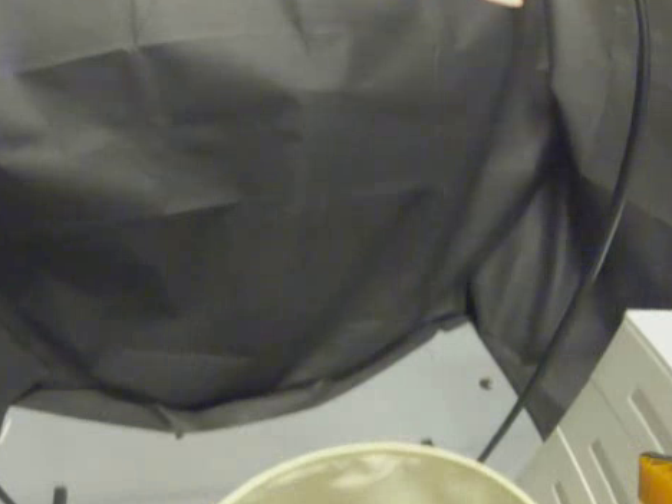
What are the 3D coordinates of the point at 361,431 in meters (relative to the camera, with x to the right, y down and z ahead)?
(0.087, 0.536, 1.150)

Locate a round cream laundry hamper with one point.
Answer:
[399, 497]

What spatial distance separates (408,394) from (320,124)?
0.877m

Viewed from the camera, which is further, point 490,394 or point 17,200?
point 490,394

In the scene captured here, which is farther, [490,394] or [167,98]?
[490,394]

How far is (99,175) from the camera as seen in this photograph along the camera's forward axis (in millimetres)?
739

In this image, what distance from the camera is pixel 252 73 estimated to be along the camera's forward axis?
0.741m

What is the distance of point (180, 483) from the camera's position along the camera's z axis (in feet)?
3.134

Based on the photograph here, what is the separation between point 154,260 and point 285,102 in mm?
430

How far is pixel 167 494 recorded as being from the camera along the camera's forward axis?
0.922 metres

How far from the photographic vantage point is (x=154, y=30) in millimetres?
659

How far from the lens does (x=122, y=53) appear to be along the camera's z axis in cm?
68.0

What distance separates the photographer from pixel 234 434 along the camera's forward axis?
1096 mm

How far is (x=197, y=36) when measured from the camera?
0.680 meters

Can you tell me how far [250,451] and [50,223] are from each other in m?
0.800

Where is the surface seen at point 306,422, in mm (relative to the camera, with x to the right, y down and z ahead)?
(-65, 515, 1152)

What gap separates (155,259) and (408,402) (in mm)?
836
